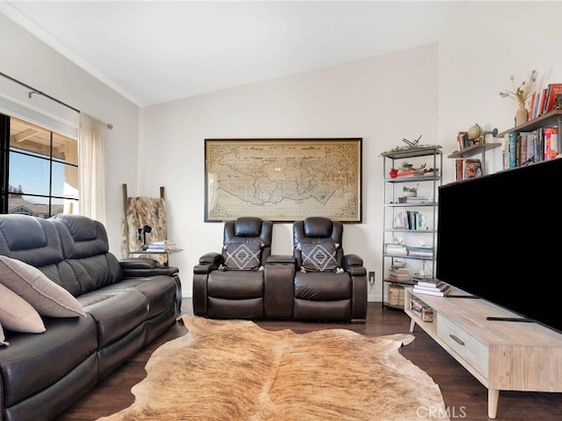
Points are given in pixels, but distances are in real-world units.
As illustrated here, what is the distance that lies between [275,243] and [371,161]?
1.73 meters

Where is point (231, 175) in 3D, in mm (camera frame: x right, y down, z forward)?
(-685, -481, 4000)

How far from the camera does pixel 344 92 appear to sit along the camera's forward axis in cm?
392

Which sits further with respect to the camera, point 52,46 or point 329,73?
point 329,73

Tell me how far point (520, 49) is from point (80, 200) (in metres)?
4.38

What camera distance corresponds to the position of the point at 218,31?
2833mm

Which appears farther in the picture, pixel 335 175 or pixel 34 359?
pixel 335 175

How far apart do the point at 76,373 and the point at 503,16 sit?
13.8 feet

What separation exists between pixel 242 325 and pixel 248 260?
2.63 ft

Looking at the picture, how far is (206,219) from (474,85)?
3560mm

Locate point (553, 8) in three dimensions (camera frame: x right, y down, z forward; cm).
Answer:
(198, -147, 208)

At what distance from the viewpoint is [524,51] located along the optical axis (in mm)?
2363

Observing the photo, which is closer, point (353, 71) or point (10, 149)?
point (10, 149)

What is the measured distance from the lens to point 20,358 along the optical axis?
125 cm

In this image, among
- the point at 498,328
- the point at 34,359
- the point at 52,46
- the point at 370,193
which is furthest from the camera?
the point at 370,193

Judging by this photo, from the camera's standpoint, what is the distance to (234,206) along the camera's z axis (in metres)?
4.01

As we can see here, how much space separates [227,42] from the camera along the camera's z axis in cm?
305

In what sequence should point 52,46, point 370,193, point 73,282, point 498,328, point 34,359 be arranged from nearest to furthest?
point 34,359
point 498,328
point 73,282
point 52,46
point 370,193

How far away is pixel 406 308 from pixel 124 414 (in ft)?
7.87

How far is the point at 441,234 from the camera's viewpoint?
270 centimetres

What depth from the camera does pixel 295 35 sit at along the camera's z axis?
10.3ft

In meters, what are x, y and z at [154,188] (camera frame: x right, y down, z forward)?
(-1.82, -0.31, 4.14)

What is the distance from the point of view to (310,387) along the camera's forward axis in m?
1.75
